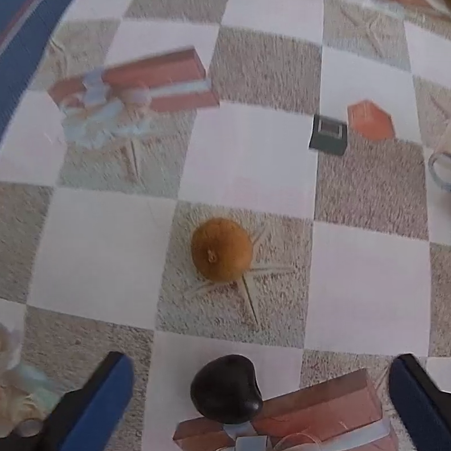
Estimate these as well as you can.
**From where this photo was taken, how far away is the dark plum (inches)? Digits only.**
4.9

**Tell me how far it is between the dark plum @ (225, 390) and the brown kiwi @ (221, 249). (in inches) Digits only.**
2.1

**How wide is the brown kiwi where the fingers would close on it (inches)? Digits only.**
1.0

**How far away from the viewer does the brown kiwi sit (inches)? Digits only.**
5.4

